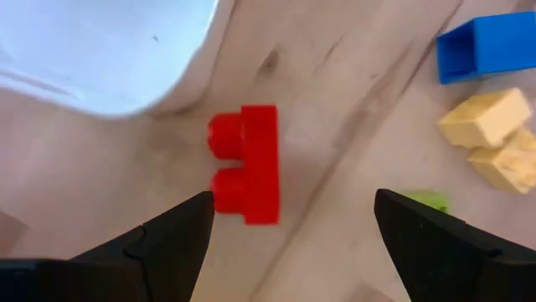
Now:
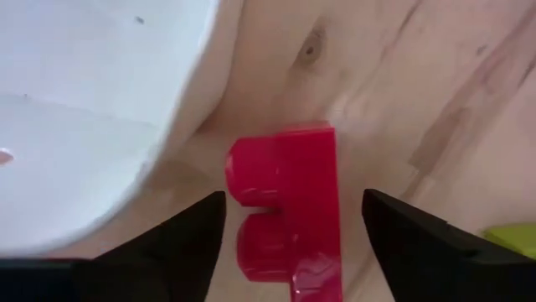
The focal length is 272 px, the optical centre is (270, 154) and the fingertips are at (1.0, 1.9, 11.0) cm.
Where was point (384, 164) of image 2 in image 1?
[315, 144]
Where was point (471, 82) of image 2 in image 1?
[369, 95]
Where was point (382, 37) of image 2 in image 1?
[314, 60]
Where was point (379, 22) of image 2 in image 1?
[313, 51]
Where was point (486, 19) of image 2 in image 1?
[376, 58]
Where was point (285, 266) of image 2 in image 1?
[242, 203]
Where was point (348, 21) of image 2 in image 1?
[294, 49]
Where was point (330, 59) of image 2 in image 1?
[281, 71]
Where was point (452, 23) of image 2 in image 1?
[356, 58]
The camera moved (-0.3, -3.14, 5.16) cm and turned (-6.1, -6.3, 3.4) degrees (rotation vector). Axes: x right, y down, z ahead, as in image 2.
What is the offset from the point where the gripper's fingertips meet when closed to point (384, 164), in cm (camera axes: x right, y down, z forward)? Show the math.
Same point in image 1: (315, 144)
Lens distortion: small
Without the rotation = (315, 144) rotated by (6.1, 6.3, -3.4) degrees = (345, 110)
Shift in y = 110 - 164 = -54 px
Pixels from centre = 110 - 154 = -44 px
Depth = (focal length * move down - pixels from centre * move ahead) / shift = (272 * (-3.14) - (-44) * 5.16) / (-54) = (-854.08 - (-227.04)) / (-54) = -627.04 / (-54) = 11.6 cm
Right of the camera = (x - centre x) * depth / focal length = (384 - 270) * 11.6 / 272 = 4.9 cm
Down from the camera = (y - centre y) * depth / focal length = (164 - 154) * 11.6 / 272 = 0.4 cm
Offset = (right, down, depth) - fingertips = (4.9, 0.4, 11.6) - (1.0, 1.9, 11.0) = (3.9, -1.5, 0.6) cm
Would closing now pinch that exact spot? maybe
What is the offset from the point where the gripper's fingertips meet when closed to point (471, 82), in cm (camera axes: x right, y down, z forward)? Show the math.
Same point in image 1: (369, 95)
Lens distortion: small
Without the rotation = (369, 95) rotated by (6.1, 6.3, -3.4) degrees = (403, 53)
Shift in x = 403 - 471 = -68 px
Pixels from centre = 403 - 270 = 133 px
Depth = (focal length * move right - pixels from centre * move ahead) / shift = (272 * (-0.3) - 133 * 5.16) / (-68) = (-81.6 - 686.28) / (-68) = -767.88 / (-68) = 11.3 cm
Right of the camera = (x - centre x) * depth / focal length = (471 - 270) * 11.3 / 272 = 8.4 cm
Down from the camera = (y - centre y) * depth / focal length = (82 - 154) * 11.3 / 272 = -3.0 cm
Offset = (right, down, depth) - fingertips = (8.4, -3.0, 11.3) - (1.0, 1.9, 11.0) = (7.4, -4.9, 0.3) cm
Would closing now pinch that exact spot? no
